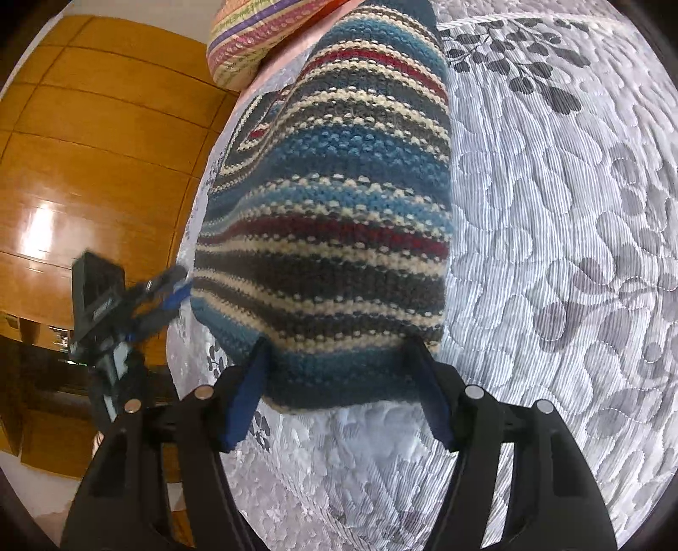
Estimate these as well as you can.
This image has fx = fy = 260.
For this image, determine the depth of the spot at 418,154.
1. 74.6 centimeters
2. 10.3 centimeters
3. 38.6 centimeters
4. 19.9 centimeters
2.
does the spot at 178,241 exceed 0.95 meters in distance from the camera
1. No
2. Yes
2.
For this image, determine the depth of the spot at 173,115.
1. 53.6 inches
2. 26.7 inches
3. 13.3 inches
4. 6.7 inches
1.
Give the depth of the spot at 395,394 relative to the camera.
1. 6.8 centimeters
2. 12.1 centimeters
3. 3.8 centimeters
2.
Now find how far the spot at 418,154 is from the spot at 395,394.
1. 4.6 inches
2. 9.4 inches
1.
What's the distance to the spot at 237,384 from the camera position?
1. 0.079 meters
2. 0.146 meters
1.
